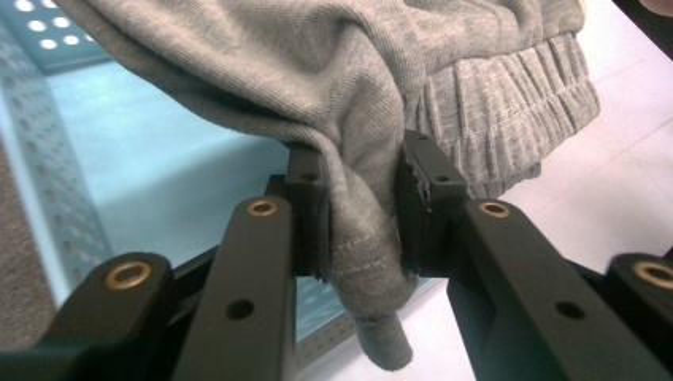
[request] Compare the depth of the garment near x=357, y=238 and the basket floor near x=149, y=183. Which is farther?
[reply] the basket floor
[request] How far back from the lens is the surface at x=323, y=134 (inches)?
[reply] 3.7 in
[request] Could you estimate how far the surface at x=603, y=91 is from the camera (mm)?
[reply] 456 mm
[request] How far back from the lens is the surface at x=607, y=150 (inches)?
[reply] 16.1 in
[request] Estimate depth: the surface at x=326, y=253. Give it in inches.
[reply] 3.4 in
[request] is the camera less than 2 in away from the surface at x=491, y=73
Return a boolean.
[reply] false
